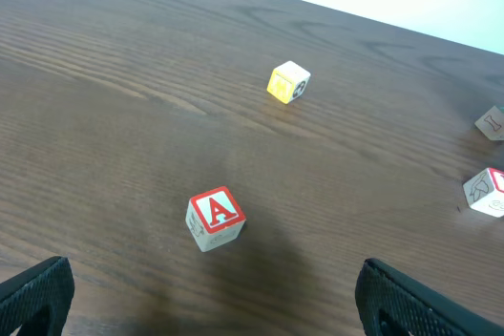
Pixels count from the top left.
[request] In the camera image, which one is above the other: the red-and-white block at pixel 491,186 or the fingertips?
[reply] the red-and-white block at pixel 491,186
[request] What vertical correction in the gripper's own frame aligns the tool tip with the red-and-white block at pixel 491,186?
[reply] down: 68 mm
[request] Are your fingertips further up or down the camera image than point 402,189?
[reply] down
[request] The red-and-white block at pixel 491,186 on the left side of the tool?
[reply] no
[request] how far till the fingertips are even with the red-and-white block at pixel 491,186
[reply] 170 mm
